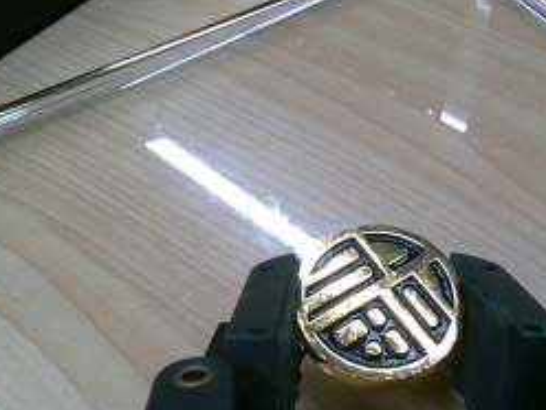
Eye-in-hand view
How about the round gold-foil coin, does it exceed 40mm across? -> no
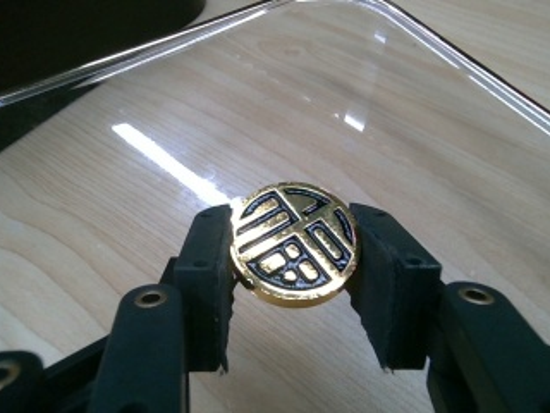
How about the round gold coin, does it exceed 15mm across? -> yes
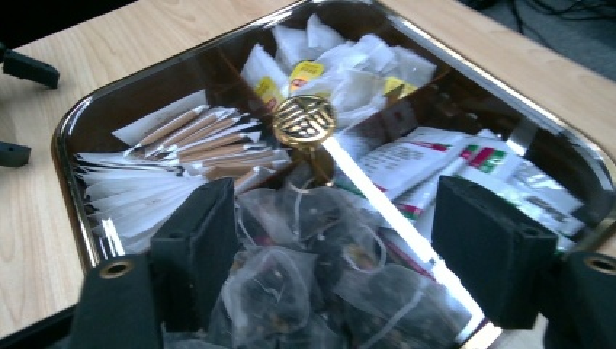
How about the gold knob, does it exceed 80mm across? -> no
